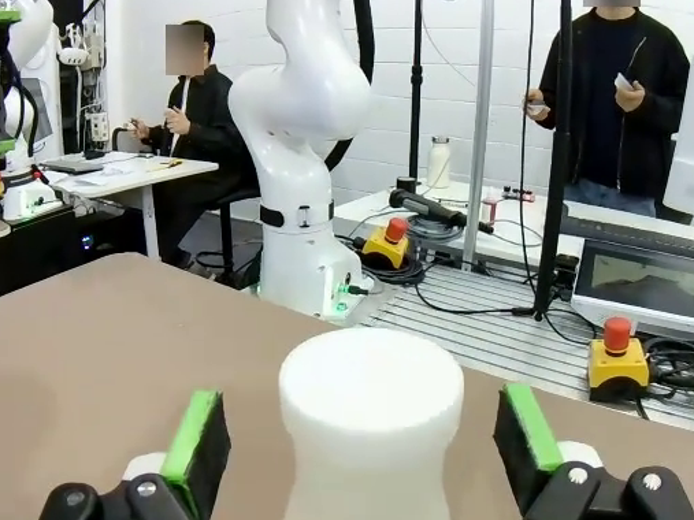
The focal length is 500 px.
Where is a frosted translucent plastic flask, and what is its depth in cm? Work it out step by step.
Pixel: (370, 396)
Edges: (294, 446), (445, 451)
Size in pixels = √((445 − 294)² + (451 − 446)²) = 151 px
True size ≈ 4.1 cm
Distance from the camera = focal length × true size ÷ size in pixels = 500 × 4.1 ÷ 151 = 13.6 cm
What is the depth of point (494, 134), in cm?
254.5
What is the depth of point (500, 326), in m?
0.797
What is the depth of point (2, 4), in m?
0.253
